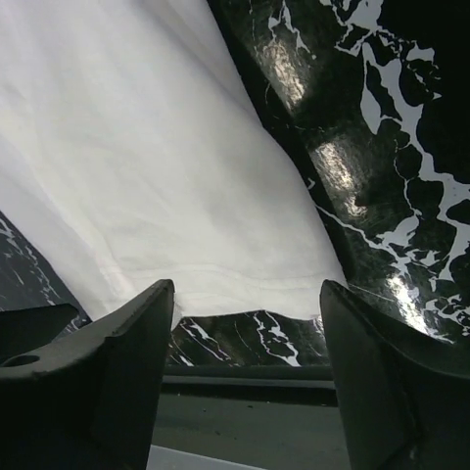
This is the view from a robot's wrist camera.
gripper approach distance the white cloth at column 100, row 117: 84 mm
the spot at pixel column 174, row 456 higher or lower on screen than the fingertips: Lower
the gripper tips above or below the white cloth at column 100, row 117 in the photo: Below
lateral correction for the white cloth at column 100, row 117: Left
